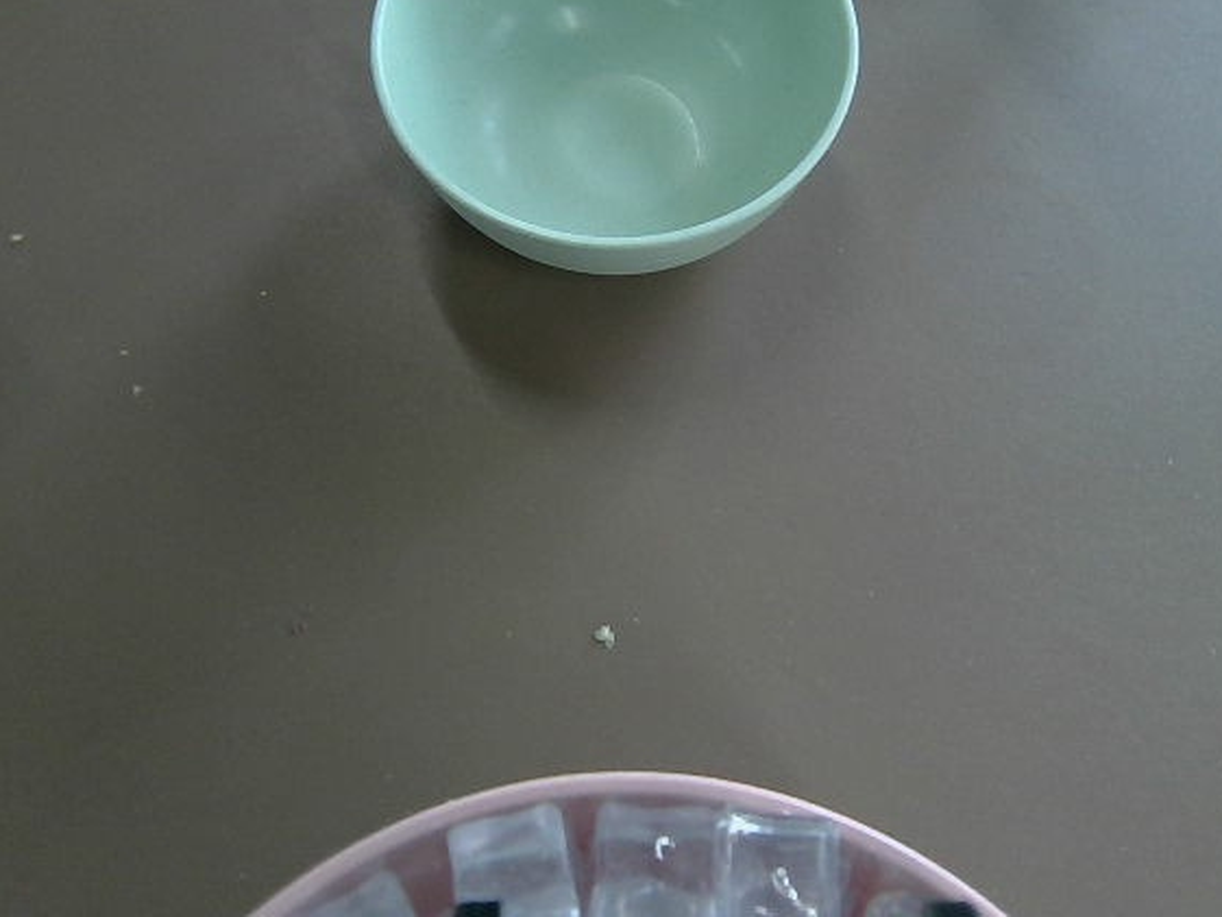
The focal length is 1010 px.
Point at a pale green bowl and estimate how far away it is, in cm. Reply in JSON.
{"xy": [615, 55], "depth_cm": 32.5}
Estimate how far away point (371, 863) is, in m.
0.195
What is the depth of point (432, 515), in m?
0.289
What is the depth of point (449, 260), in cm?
31.6
